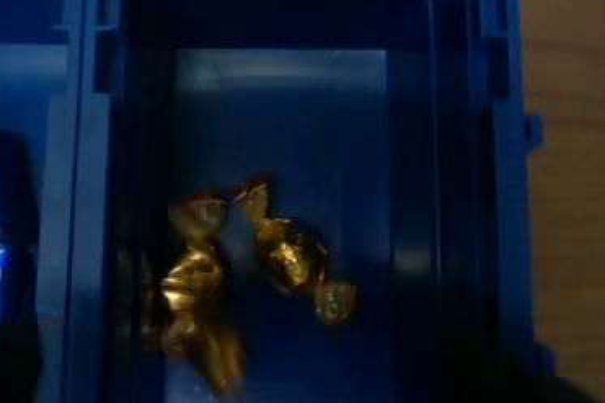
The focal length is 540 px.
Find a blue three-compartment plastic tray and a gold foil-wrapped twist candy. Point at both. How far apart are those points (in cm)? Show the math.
Blue three-compartment plastic tray: at (198, 44), depth ≈ 19.8 cm
Gold foil-wrapped twist candy: at (201, 341), depth ≈ 17.9 cm
Difference in the image plane ≈ 10.4 cm
Depth difference = 19.8 - 17.9 = 1.9 cm
Distance = √(difference in the image plane² + depth difference²) = √(10.4² + 1.9²) = 10.6 cm
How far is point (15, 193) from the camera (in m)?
0.180
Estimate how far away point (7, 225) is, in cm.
17.1
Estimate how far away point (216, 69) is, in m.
0.201
